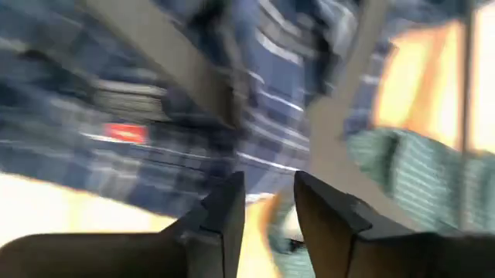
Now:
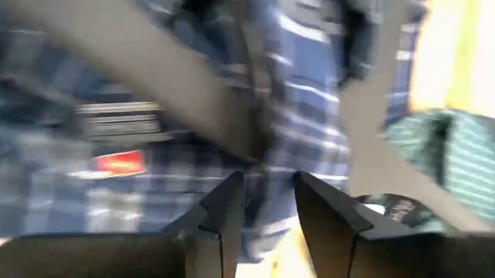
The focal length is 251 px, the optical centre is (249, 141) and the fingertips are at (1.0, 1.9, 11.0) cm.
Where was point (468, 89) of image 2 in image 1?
[423, 115]
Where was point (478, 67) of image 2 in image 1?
[434, 98]
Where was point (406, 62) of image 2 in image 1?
[368, 86]
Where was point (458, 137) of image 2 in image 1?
[405, 153]
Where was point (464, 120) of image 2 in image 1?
[412, 140]
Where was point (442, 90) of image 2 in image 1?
[401, 113]
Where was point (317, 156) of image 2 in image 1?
[279, 150]
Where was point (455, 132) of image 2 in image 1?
[404, 149]
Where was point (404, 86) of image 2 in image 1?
[369, 105]
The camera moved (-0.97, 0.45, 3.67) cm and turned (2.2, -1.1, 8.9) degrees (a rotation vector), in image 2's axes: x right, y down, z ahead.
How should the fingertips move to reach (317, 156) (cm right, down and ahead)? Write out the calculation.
Match in image 1: (279, 150)
Lens distortion: small
With the camera's turn undone = (279, 150) rotated by (-2.2, 1.1, -8.9) degrees = (286, 155)
Shift in x = 286 − 317 = -31 px
Pixels from centre = 286 − 249 = 37 px
Depth = (focal length × move right − pixels from centre × move ahead) / shift = (251 × (-0.97) − 37 × 3.67) / (-31) = (-243.47 − 135.79) / (-31) = -379.26 / (-31) = 12.2 cm
Right of the camera = (x − centre x) × depth / focal length = (317 − 249) × 12.2 / 251 = 3.3 cm
Down from the camera = (y − centre y) × depth / focal length = (156 − 141) × 12.2 / 251 = 0.7 cm
From the fingertips = (right, down, depth) − fingertips = (3.3, 0.7, 12.2) − (1.0, 1.9, 11.0) = (2.3, -1.2, 1.2) cm
Would the fingertips close on that exact spot? no
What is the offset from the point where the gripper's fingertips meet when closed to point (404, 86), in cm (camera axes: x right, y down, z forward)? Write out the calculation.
Match in image 1: (369, 105)
Lens distortion: small
With the camera's turn undone = (369, 105) rotated by (-2.2, 1.1, -8.9) degrees = (368, 96)
Shift in x = 368 − 404 = -36 px
Pixels from centre = 368 − 249 = 119 px
Depth = (focal length × move right − pixels from centre × move ahead) / shift = (251 × (-0.97) − 119 × 3.67) / (-36) = (-243.47 − 436.73) / (-36) = -680.2 / (-36) = 18.9 cm
Right of the camera = (x − centre x) × depth / focal length = (404 − 249) × 18.9 / 251 = 11.7 cm
Down from the camera = (y − centre y) × depth / focal length = (86 − 141) × 18.9 / 251 = -4.1 cm
From the fingertips = (right, down, depth) − fingertips = (11.7, -4.1, 18.9) − (1.0, 1.9, 11.0) = (10.7, -6.0, 7.9) cm
Would the fingertips close on that exact spot? no
